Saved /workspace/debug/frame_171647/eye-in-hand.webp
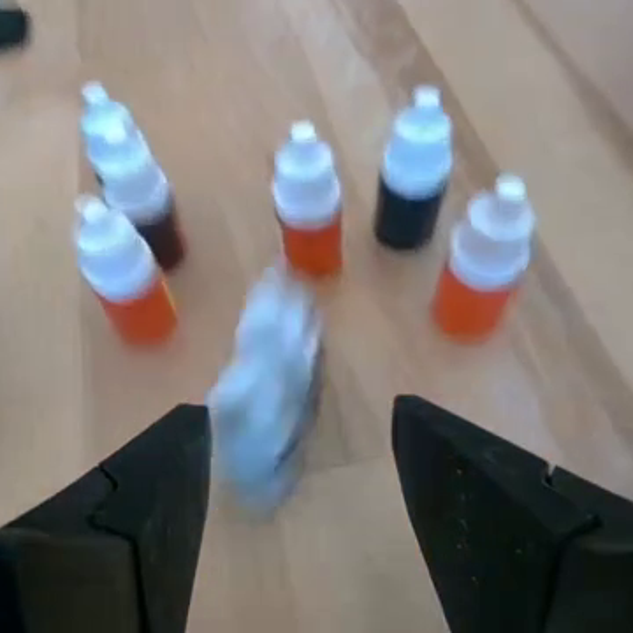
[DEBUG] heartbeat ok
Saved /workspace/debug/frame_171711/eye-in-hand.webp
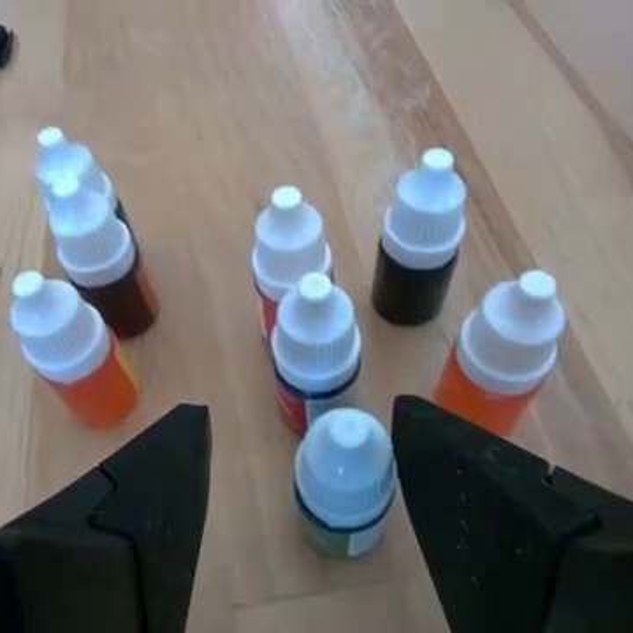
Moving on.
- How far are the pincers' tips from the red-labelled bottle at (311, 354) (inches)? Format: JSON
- {"answer_in": 0.5}
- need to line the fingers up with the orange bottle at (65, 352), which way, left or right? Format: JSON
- {"answer": "left"}
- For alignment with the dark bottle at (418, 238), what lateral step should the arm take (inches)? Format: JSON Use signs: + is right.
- {"right_in": 1.0}
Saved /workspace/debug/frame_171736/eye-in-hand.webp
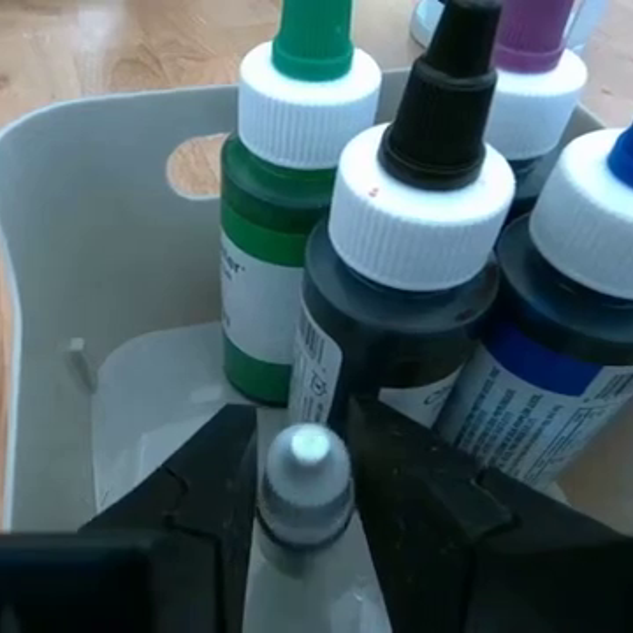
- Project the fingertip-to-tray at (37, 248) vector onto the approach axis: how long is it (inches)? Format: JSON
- {"answer_in": 1.7}
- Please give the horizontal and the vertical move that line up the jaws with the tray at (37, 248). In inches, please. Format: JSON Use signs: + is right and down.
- {"right_in": -2.5, "down_in": -0.9}
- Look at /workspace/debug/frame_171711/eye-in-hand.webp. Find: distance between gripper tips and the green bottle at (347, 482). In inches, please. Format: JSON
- {"answer_in": 0.6}
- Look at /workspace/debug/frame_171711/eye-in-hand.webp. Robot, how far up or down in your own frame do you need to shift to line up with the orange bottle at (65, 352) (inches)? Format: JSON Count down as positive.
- {"down_in": -0.3}
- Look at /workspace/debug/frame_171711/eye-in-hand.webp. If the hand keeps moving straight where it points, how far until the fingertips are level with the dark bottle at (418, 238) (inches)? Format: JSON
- {"answer_in": 1.0}
